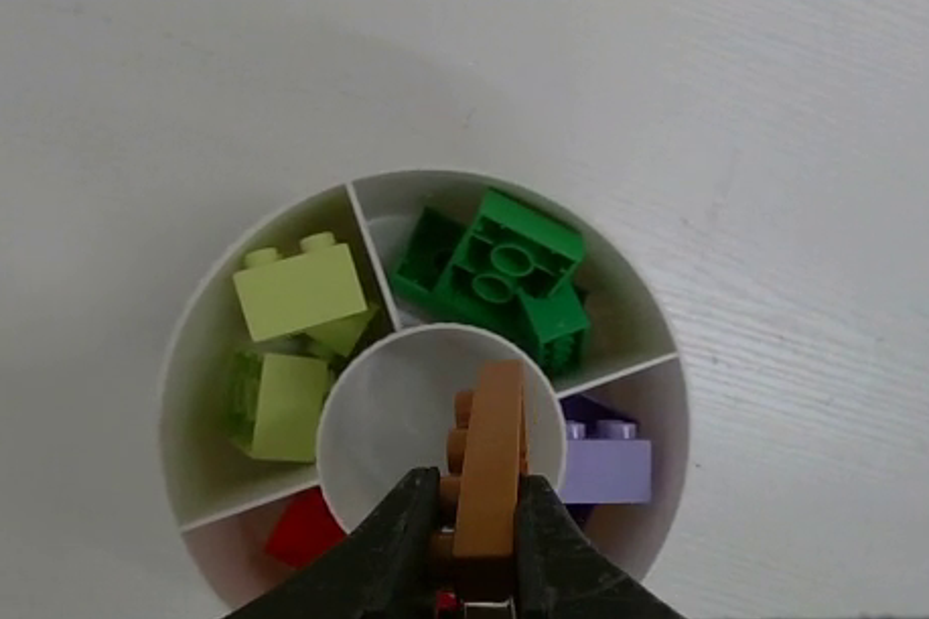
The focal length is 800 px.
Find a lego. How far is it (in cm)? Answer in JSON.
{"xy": [291, 295], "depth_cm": 21.3}
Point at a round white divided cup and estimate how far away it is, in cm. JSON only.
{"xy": [386, 421], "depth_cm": 20.2}
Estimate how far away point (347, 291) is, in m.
0.215
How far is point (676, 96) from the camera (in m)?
0.316
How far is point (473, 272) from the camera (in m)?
0.241
